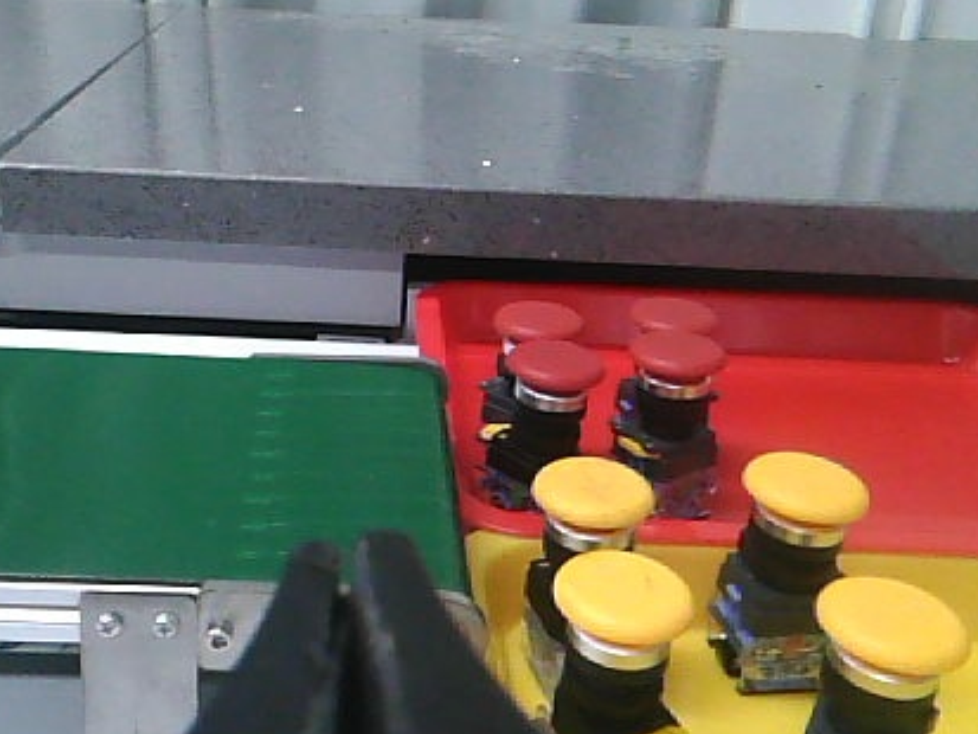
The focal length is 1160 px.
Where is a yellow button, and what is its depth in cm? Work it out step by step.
Pixel: (621, 597)
Endpoints: (556, 591), (690, 606)
Apparent size = √((690 − 556)² + (606 − 591)²) = 135 px
True size ≈ 3.6 cm
Distance from the camera = focal length × true size ÷ apparent size = 1160 × 3.6 ÷ 135 = 30.9 cm
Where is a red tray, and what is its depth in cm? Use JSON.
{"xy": [974, 432], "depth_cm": 57.0}
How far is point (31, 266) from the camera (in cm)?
64.5
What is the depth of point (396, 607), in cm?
9.6
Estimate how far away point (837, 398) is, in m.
0.60
